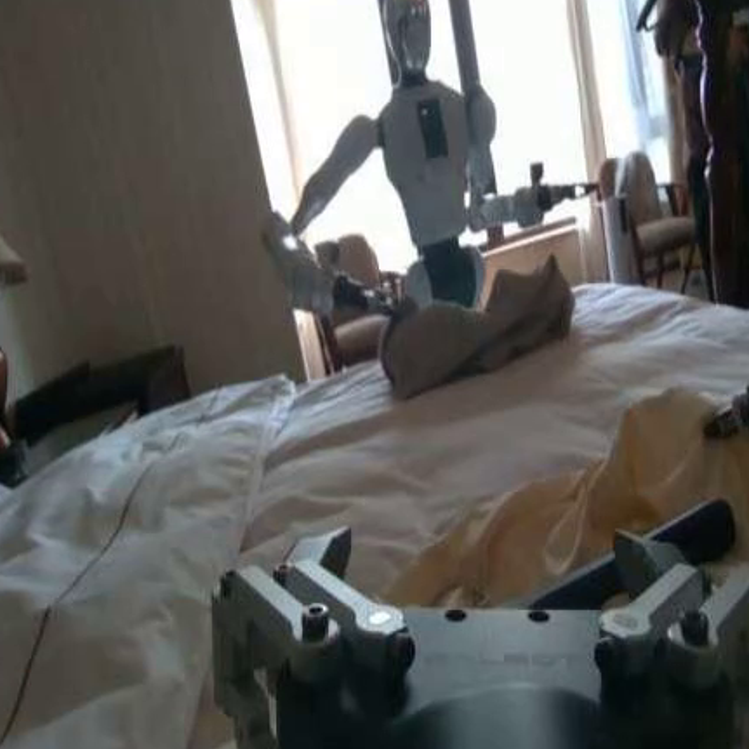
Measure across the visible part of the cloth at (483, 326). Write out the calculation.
Physical size: about 47.2 cm
Endpoints: (384, 371), (568, 289)
Apparent size = sqrt((568 - 384)^2 + (371 - 289)^2) = 201 px
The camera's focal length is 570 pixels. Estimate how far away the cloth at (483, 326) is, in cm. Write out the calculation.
Depth = focal length * physical size / apparent size = 570 * 47.2 / 201 = 133.9 cm
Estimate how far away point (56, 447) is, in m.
1.81
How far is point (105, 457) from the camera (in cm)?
107.7
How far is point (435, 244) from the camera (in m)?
1.89
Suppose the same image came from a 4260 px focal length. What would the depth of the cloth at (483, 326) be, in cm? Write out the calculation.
Depth = focal length * physical size / apparent size = 4260 * 47.2 / 201 = 1000.4 cm
